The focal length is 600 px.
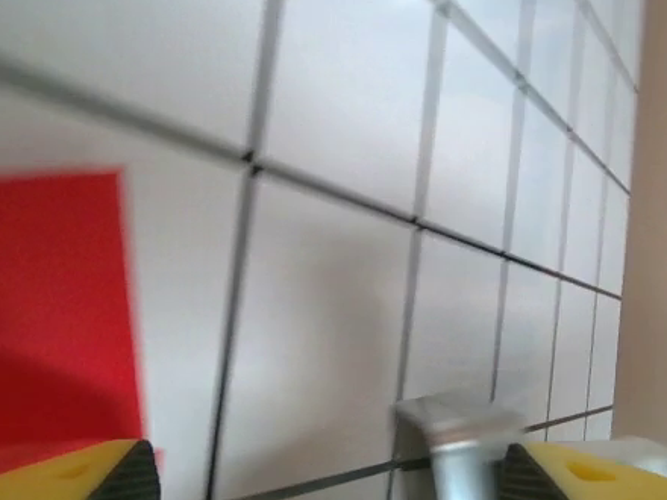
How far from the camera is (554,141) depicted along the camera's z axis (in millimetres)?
393

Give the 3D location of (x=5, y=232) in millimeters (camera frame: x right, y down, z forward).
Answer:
(-67, -4, 120)

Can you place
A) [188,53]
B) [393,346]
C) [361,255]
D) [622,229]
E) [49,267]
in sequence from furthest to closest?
[622,229], [393,346], [361,255], [188,53], [49,267]

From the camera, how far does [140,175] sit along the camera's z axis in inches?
5.73

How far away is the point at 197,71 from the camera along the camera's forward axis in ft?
0.520

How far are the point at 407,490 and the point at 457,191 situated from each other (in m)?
0.152

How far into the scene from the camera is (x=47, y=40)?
12.6 cm

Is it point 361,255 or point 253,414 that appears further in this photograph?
point 361,255

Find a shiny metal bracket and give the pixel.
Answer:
(464, 488)

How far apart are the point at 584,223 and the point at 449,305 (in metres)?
0.226

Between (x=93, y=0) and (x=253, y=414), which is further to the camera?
(x=253, y=414)

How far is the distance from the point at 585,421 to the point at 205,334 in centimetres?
41.6

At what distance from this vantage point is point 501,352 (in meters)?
0.335

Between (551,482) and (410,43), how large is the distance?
203 mm

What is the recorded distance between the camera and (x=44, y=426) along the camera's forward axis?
12.7cm

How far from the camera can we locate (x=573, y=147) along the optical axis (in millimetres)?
427

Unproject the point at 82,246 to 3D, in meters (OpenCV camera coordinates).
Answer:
(-0.056, -0.001, 0.133)

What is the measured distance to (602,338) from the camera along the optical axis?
51.4 cm
